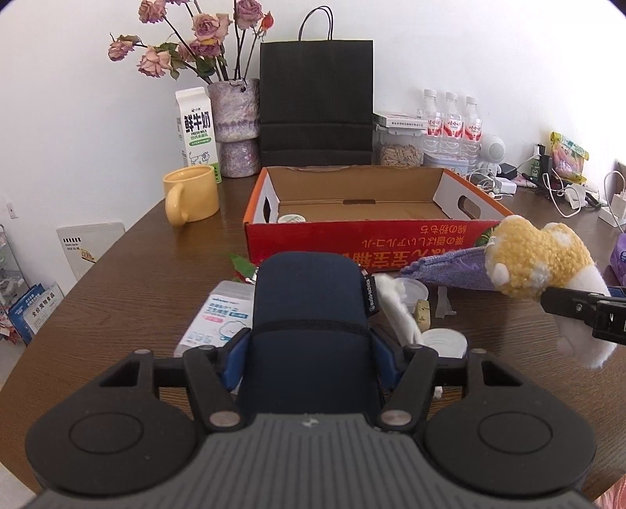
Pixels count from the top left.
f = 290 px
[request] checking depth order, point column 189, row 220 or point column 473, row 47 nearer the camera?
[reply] Point column 189, row 220 sits closer.
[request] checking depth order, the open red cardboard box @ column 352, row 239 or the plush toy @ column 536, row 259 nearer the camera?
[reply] The plush toy sits closer.
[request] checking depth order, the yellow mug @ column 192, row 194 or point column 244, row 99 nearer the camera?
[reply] The yellow mug @ column 192, row 194 sits closer.
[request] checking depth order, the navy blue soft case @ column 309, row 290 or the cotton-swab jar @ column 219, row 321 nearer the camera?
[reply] The navy blue soft case sits closer.
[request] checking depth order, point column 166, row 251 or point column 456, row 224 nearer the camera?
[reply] Point column 456, row 224 sits closer.
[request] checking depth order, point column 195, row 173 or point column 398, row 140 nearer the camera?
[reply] Point column 195, row 173 sits closer.
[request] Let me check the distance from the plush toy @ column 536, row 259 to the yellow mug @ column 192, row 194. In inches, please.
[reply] I'd say 18.1 in.
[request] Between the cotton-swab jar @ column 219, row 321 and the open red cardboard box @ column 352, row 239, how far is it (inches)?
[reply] 6.0 in or so.
